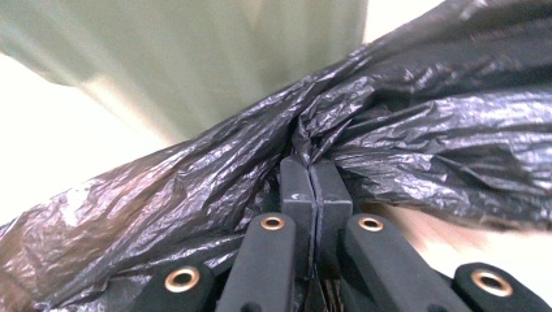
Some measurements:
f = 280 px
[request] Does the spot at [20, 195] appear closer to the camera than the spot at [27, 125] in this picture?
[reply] Yep.
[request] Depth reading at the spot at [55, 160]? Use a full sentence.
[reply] The spot at [55, 160] sits 186 millimetres from the camera.
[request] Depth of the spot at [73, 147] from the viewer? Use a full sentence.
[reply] From the viewpoint of this photo, the spot at [73, 147] is 189 millimetres away.
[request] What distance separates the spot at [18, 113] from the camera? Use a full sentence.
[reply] The estimated depth of the spot at [18, 113] from the camera is 213 millimetres.
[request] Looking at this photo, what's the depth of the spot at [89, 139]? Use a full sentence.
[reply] Along the camera's viewing axis, the spot at [89, 139] is 191 millimetres out.
